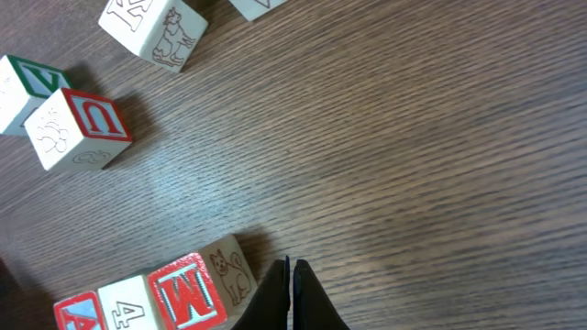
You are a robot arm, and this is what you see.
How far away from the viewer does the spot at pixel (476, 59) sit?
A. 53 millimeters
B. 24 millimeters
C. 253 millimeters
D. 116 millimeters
D. 116 millimeters
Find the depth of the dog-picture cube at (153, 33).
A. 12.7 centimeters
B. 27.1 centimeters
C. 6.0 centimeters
A. 12.7 centimeters
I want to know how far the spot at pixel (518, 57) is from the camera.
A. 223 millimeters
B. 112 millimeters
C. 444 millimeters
B. 112 millimeters
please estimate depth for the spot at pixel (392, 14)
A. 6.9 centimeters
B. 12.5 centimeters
B. 12.5 centimeters
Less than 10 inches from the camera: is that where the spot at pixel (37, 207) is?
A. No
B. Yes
B. Yes
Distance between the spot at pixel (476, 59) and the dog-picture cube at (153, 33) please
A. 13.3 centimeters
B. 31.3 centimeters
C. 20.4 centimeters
A. 13.3 centimeters
